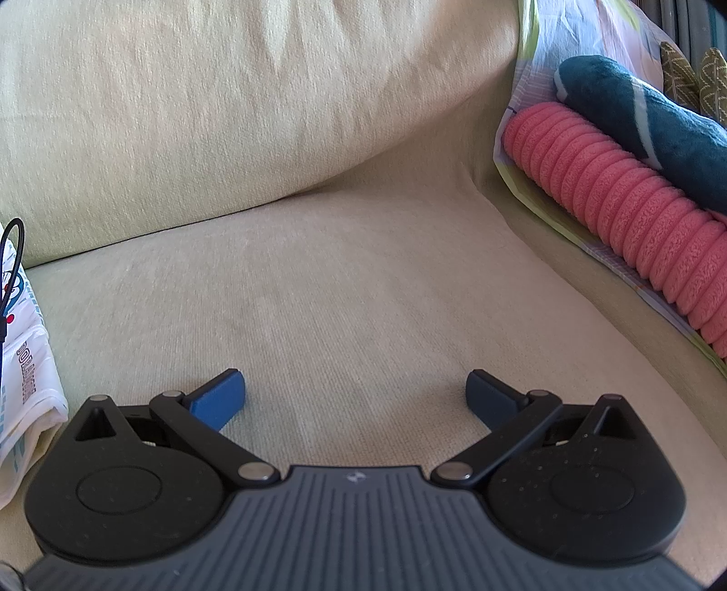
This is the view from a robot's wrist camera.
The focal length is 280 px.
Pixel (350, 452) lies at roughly 10.4cm from the camera.
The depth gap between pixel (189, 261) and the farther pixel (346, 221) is 5.7cm.
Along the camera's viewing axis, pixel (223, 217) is 23.7cm out.
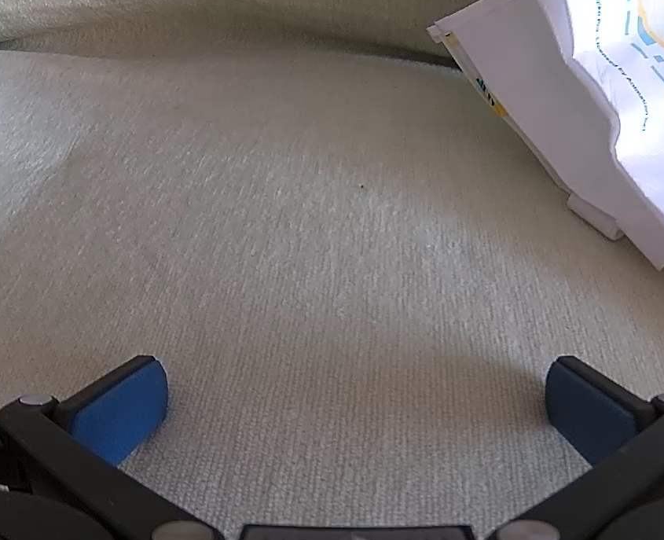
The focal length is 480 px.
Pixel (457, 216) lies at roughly 17.9cm from the camera.
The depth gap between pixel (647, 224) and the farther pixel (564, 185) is 3.1cm.
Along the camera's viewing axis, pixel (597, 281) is 16.1cm out.
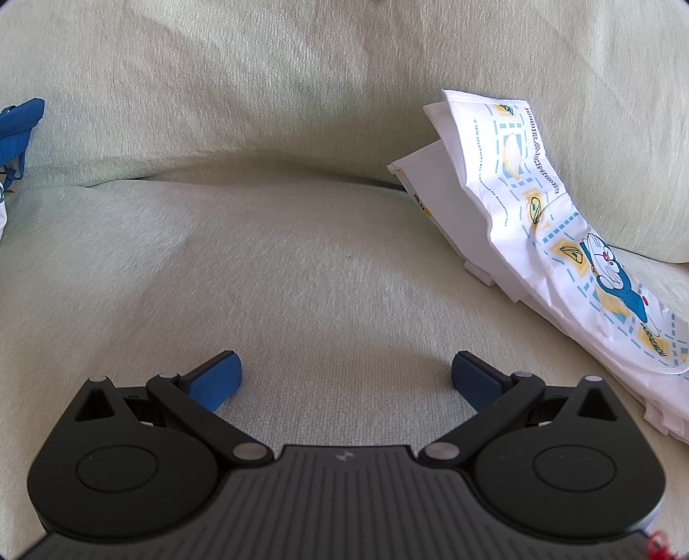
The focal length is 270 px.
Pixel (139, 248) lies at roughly 18.7cm from the camera.
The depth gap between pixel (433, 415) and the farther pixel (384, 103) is 12.1cm.
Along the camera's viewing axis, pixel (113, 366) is 11.3cm out.
